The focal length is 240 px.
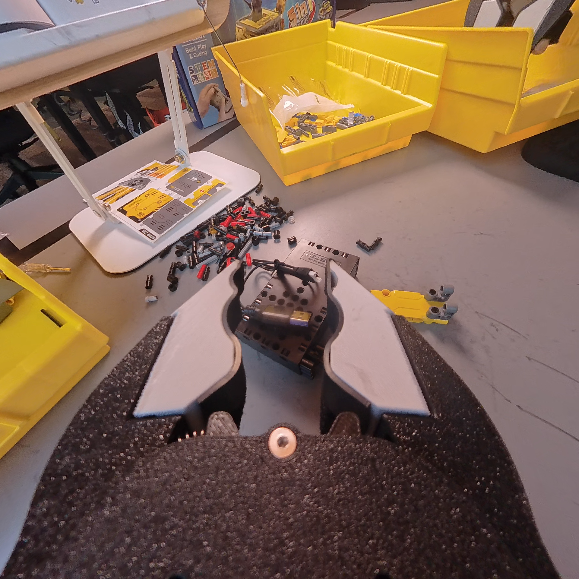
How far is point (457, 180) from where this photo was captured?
0.288m

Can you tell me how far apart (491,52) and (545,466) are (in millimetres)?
339

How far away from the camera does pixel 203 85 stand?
415 millimetres

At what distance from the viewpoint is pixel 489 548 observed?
39 mm

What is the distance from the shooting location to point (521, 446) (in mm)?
140

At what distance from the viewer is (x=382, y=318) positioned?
0.304 ft

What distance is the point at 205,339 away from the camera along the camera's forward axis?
0.273 feet

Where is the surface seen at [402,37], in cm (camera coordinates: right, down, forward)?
(13.9, -31.0, 29.9)

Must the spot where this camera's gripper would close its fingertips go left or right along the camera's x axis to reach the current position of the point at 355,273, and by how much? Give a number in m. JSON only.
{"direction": "right", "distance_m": 0.057}

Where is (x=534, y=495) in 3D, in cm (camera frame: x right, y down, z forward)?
(12.9, 10.8, 12.8)

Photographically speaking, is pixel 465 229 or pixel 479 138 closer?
pixel 465 229

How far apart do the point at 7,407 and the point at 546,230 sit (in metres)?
0.435

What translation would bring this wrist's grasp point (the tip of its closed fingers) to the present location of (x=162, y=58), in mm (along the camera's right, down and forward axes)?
(-134, -230, 104)

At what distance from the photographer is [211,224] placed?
28.2 cm

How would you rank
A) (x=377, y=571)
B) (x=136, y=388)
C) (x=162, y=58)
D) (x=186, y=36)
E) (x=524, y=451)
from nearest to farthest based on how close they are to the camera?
(x=377, y=571)
(x=136, y=388)
(x=524, y=451)
(x=186, y=36)
(x=162, y=58)

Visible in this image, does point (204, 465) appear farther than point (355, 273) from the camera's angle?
No

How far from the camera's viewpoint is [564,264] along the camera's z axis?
20.6 cm

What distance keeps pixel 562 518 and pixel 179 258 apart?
33.0cm

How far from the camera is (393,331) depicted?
3.43 inches

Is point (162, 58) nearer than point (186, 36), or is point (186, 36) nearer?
point (186, 36)

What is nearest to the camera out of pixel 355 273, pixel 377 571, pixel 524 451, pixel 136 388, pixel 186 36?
pixel 377 571

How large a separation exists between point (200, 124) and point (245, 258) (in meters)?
0.365

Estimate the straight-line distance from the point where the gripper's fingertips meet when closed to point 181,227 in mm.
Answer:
198

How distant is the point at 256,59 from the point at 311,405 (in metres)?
0.536

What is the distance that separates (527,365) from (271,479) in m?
0.202

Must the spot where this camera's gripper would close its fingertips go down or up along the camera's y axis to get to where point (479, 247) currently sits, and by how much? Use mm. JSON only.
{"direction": "up", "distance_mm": 25}

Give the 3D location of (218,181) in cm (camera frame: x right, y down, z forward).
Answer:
(-9.6, -14.6, 32.8)
